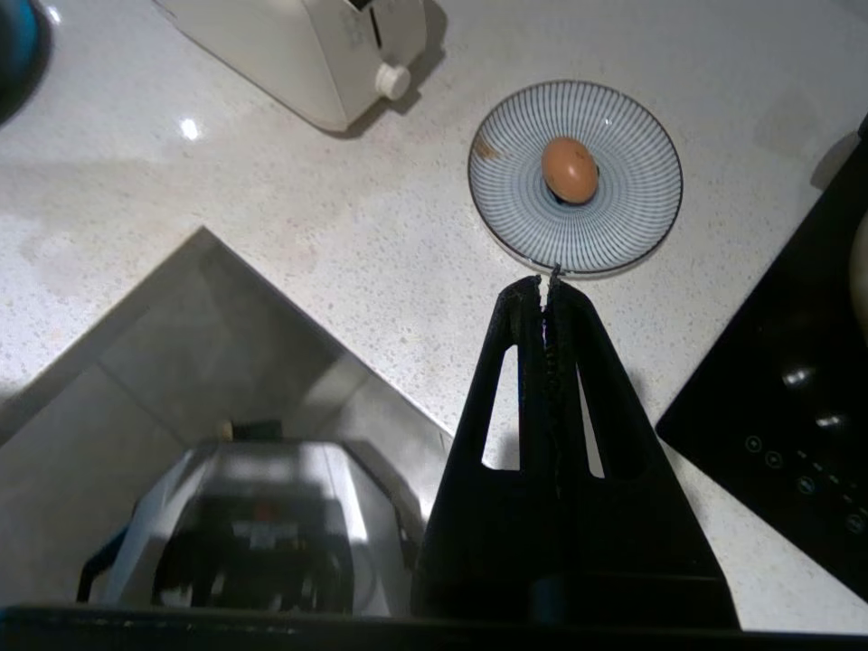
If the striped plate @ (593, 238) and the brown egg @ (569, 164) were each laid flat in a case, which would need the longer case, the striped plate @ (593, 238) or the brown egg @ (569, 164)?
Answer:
the striped plate
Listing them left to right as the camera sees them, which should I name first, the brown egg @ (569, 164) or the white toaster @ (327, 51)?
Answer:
the white toaster
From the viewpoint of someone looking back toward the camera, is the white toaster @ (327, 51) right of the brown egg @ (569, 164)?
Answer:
yes
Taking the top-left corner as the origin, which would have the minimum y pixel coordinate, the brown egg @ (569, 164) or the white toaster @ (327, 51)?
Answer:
the white toaster
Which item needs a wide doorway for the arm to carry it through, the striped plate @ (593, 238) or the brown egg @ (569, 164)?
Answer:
the striped plate
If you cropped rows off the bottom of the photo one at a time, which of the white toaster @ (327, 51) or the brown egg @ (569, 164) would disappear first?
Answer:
the brown egg
